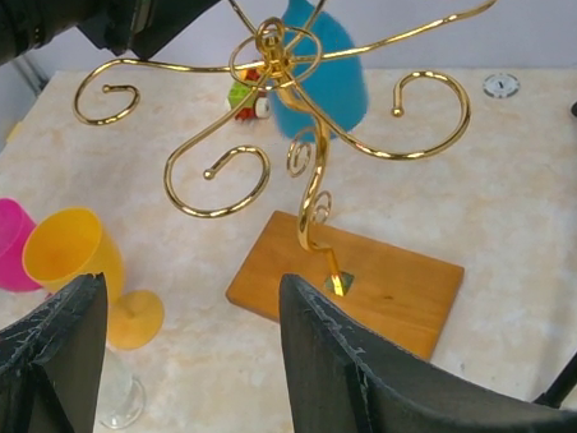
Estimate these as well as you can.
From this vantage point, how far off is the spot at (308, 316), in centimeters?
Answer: 11.3 cm
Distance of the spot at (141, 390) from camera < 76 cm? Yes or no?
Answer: Yes
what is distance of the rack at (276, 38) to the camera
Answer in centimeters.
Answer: 33.0 cm
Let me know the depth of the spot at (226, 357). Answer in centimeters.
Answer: 57.8 cm
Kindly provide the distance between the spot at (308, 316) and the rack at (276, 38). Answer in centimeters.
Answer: 25.1 cm
